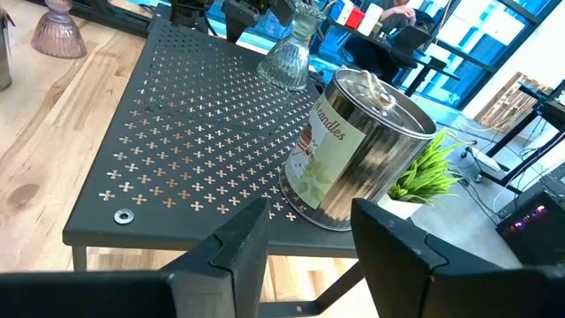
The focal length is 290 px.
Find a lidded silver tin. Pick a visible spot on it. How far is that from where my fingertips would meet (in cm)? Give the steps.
Where the fingertips would meet: pixel (315, 208), depth ≈ 10.9 cm
Lidded silver tin: pixel (358, 145), depth ≈ 16.6 cm
Ahead = object depth - fingertip depth = 16.6 - 10.9 = 5.7 cm
Right of the fingertips ≈ 3.1 cm
Down from the fingertips ≈ -2.6 cm
Straight-line distance = sqrt(ahead^2 + right^2 + down^2) = sqrt(5.7^2 + 3.1^2 + (-2.6)^2) = 7.0 cm
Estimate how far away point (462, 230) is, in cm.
221.5
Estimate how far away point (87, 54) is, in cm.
47.7
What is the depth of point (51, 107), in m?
0.363
